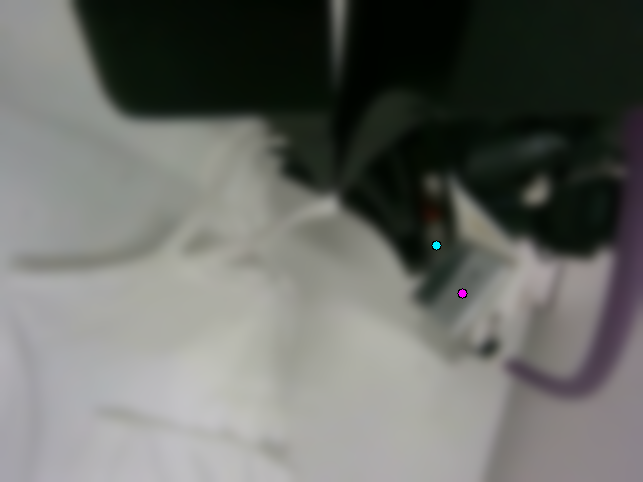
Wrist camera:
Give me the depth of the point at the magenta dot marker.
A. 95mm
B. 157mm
B

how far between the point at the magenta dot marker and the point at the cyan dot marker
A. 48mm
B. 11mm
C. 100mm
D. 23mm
A

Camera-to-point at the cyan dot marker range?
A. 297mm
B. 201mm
B

